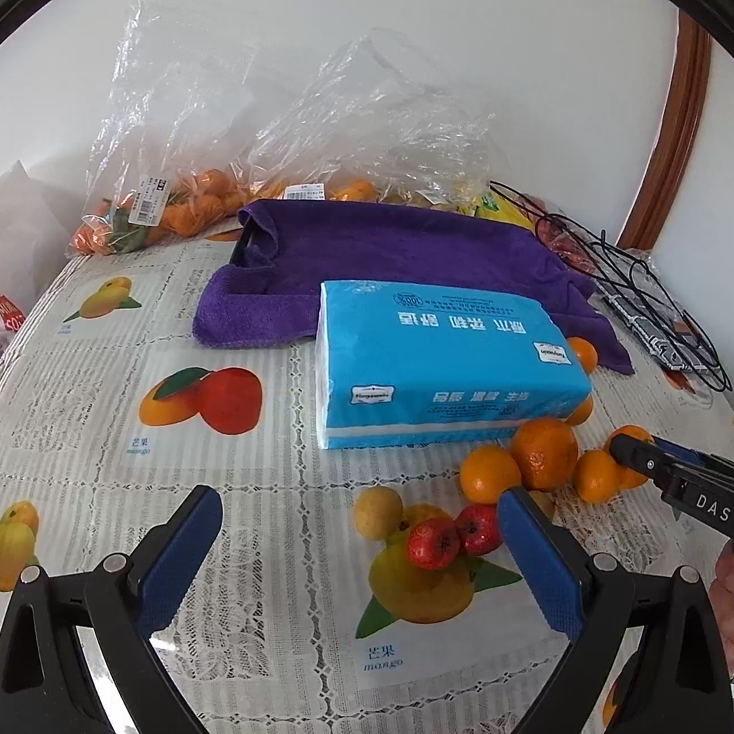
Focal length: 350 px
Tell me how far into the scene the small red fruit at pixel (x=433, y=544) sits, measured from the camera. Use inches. 5.6
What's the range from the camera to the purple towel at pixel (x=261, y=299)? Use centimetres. 21.2
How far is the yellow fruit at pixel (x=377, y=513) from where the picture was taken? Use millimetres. 151
